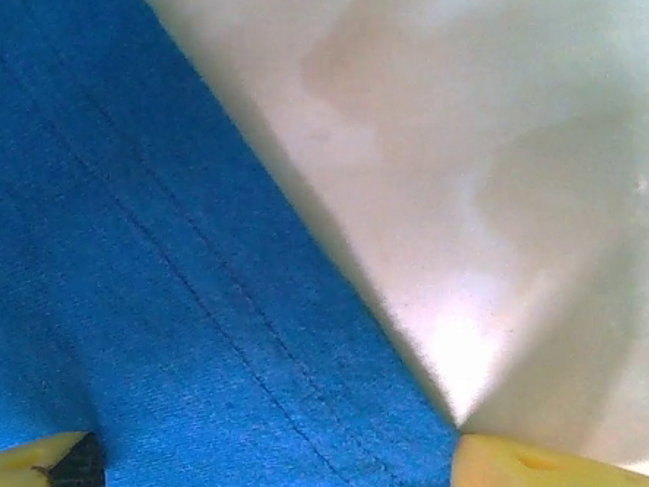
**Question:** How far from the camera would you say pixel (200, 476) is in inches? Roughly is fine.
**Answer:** 4

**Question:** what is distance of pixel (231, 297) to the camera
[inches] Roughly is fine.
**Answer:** 3

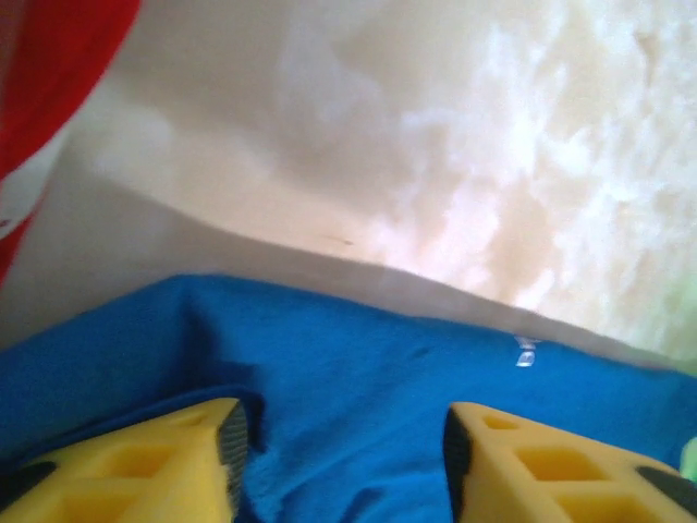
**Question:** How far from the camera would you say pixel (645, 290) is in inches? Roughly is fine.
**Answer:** 9

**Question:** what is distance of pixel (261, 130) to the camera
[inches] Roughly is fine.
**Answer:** 4

